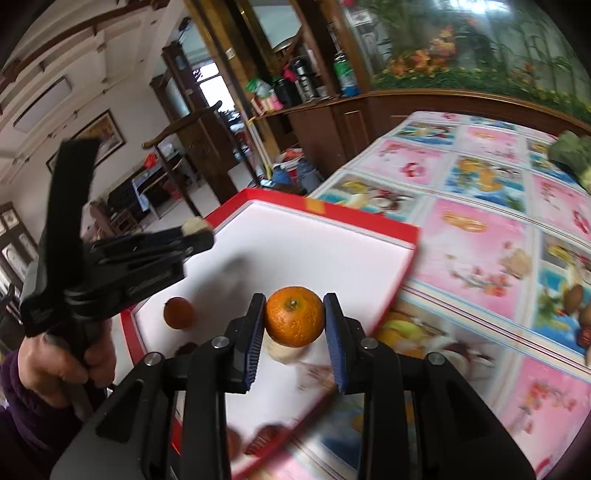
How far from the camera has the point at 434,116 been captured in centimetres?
41.9

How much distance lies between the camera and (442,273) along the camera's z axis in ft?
0.55

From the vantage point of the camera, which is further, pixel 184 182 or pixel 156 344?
pixel 184 182

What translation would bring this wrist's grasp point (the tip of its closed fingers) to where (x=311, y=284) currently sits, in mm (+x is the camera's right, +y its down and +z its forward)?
(16, 1, 76)

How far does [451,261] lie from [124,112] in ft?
17.64

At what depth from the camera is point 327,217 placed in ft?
0.83

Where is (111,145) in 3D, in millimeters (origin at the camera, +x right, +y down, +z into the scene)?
(-3671, -1993, 3182)

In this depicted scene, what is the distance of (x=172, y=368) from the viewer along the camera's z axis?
0.217 ft

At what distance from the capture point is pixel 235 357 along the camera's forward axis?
0.242 feet

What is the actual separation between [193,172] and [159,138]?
3.06 metres

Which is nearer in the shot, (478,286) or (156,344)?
(478,286)

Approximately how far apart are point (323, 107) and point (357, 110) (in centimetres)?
21.5

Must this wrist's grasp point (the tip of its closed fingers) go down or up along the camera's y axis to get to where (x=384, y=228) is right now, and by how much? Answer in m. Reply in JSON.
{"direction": "up", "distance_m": 0.051}

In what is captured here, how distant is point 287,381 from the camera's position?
0.14 m

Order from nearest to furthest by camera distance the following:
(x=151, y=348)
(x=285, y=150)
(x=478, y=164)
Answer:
(x=151, y=348) < (x=478, y=164) < (x=285, y=150)

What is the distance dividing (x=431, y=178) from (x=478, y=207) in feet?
0.29

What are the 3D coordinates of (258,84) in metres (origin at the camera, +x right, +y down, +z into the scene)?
(-0.281, -1.311, 1.519)

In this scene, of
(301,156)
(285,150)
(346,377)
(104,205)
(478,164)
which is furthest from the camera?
(104,205)

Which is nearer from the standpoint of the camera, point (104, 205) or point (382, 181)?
point (382, 181)

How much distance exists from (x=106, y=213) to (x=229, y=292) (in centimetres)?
468.2

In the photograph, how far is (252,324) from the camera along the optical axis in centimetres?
9.2

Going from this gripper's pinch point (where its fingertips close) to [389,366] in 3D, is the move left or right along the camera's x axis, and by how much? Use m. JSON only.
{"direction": "right", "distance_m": 0.031}

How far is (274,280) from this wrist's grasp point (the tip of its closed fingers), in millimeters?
95

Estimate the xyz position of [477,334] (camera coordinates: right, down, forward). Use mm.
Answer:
(137, 68, 117)

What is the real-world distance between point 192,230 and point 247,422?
174 mm

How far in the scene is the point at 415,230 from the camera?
6.93 inches

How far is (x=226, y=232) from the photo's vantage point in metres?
0.32
